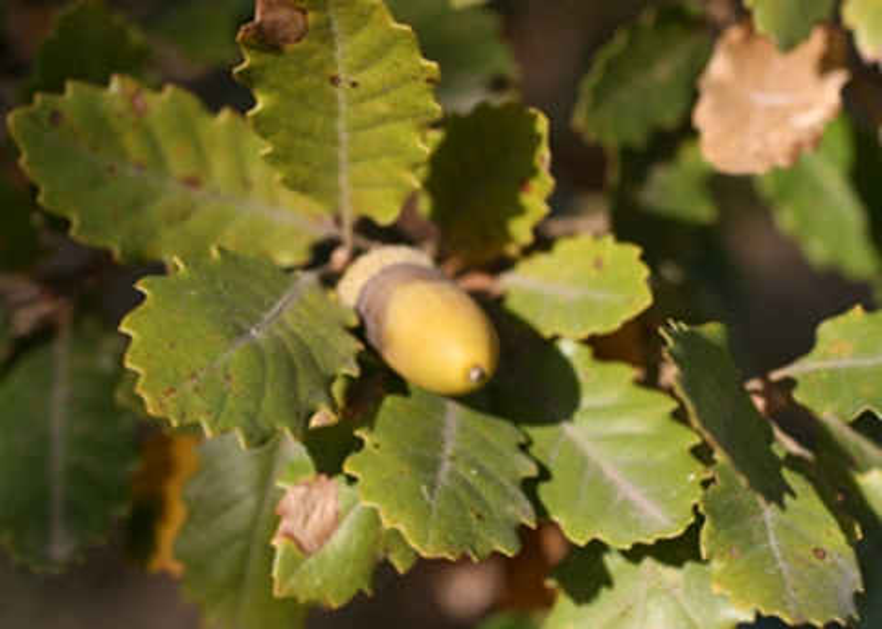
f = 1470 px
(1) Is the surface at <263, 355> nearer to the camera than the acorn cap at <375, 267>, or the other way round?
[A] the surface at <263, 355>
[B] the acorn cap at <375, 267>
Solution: A
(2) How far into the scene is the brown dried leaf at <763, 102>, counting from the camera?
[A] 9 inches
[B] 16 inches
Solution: A
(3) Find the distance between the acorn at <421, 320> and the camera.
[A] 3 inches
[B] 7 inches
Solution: B
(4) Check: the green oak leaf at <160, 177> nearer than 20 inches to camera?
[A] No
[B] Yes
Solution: B
